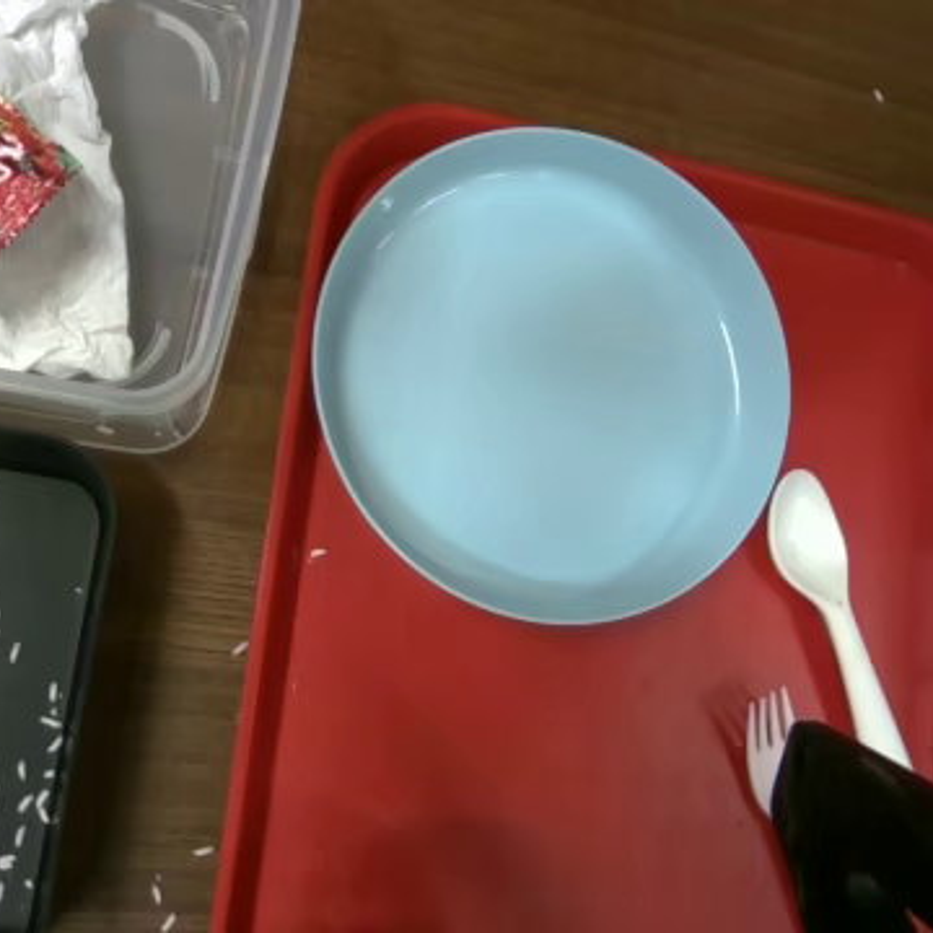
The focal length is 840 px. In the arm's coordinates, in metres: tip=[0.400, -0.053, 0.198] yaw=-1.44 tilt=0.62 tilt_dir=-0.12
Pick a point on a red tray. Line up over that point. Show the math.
Red tray: pixel (491, 786)
Going straight down, the gripper lands at: (267, 648)
Offset right in the picture ~ 0.083 m
Offset up in the picture ~ -0.050 m
Picture right, in the arm's axes = (cos(yaw), sin(yaw)) = (cos(-1.44), sin(-1.44)) = (0.130, -0.991)
Picture up, in the arm's axes = (-sin(yaw), cos(yaw)) = (0.991, 0.130)
Move = offset right * picture right + offset up * picture up = 0.083 * (0.130, -0.991) + (-0.050) * (0.991, 0.130) = (-0.039, -0.089) m
Target = tip + move = (0.400, -0.053) + (-0.039, -0.089) = (0.361, -0.142) m
Distance to move = sqrt((-0.039)**2 + (-0.089)**2) = 0.097 m
Lined up before the move (within 0.02 m)? 0.097 >= 0.02, so no
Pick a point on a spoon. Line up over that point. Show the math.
Spoon: pixel (807, 542)
Going straight down, the gripper lands at: (267, 648)
Offset right in the picture ~ 0.210 m
Offset up in the picture ~ 0.040 m
Picture right, in the arm's axes = (cos(yaw), sin(yaw)) = (cos(-1.44), sin(-1.44)) = (0.130, -0.991)
Picture up, in the arm's axes = (-sin(yaw), cos(yaw)) = (0.991, 0.130)
Move = offset right * picture right + offset up * picture up = 0.210 * (0.130, -0.991) + 0.040 * (0.991, 0.130) = (0.067, -0.203) m
Target = tip + move = (0.400, -0.053) + (0.067, -0.203) = (0.467, -0.256) m
Distance to move = sqrt(0.067**2 + (-0.203)**2) = 0.214 m
Lined up before the move (within 0.02 m)? 0.214 >= 0.02, so no
